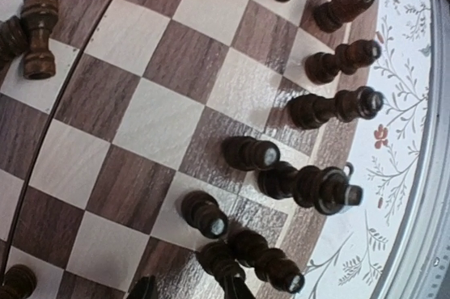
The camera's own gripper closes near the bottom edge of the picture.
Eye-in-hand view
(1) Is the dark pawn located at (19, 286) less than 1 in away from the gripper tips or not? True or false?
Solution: false
